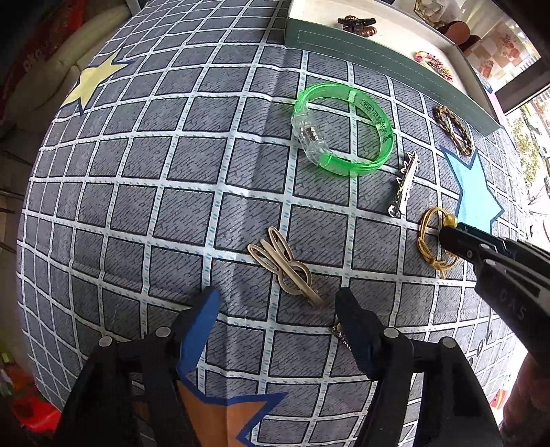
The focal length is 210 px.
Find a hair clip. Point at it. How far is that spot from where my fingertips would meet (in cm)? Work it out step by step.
Where the fingertips would meet: at (276, 290), depth ≈ 13.1 cm
Hair clip: at (275, 258), depth ≈ 11.8 cm
Forward = object depth − fingertip depth = 11.8 − 13.1 = -1.3 cm
Right of the fingertips ≈ -0.1 cm
Down from the fingertips ≈ -2.2 cm
Straight-line distance = √(forward² + right² + down²) = √((-1.3)² + (-0.1)² + (-2.2)²) = 2.6 cm
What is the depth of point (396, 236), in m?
0.125
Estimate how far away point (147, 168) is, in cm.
11.7
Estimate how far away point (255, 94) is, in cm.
12.7
